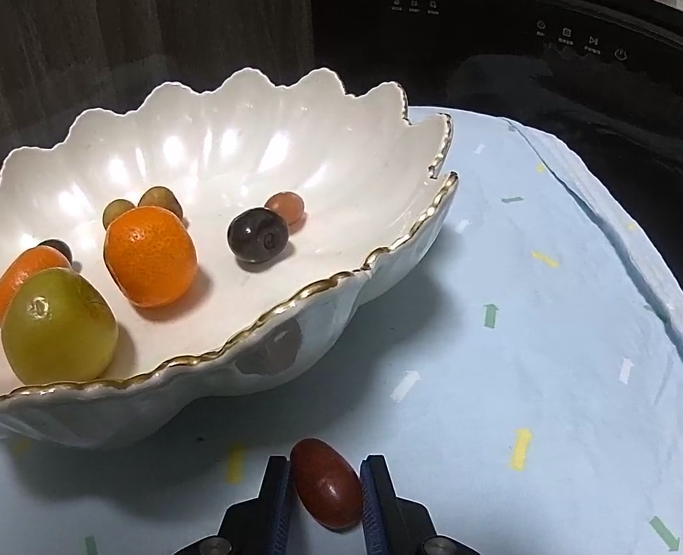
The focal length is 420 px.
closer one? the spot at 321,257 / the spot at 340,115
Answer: spot at 321,257
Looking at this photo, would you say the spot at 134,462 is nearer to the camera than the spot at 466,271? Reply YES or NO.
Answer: YES
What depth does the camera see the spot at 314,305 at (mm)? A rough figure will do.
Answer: 84
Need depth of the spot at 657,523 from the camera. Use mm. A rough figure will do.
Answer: 92
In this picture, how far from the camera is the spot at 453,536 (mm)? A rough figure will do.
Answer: 102
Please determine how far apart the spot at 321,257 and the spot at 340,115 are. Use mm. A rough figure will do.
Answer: 100
